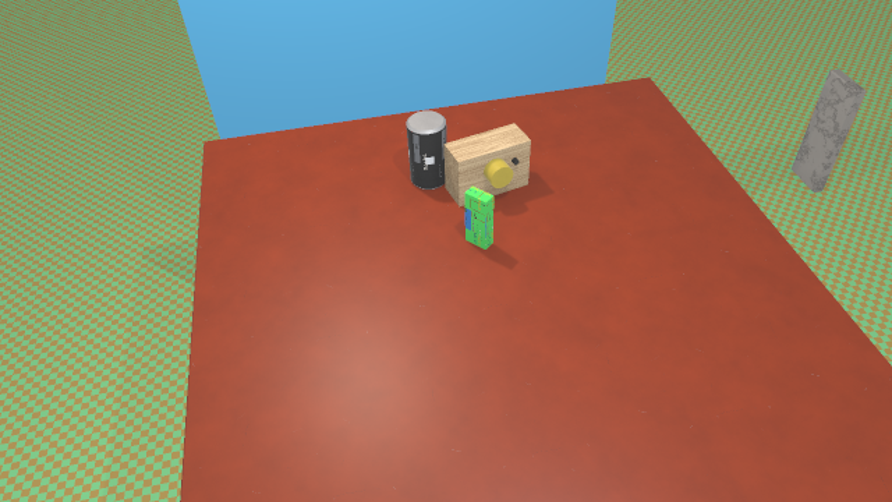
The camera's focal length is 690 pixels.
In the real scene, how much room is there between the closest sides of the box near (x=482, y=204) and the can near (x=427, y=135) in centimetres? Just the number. 12.8
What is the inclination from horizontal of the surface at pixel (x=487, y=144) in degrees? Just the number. 0
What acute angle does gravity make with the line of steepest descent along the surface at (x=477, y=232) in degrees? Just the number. 0
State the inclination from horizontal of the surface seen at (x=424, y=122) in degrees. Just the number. 0
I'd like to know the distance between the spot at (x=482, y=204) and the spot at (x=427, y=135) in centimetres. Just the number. 17.1
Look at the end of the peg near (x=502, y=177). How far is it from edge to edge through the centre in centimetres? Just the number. 4.1
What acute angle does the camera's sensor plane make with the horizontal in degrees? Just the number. 46
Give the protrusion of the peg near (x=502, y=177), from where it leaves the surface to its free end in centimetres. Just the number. 2.6
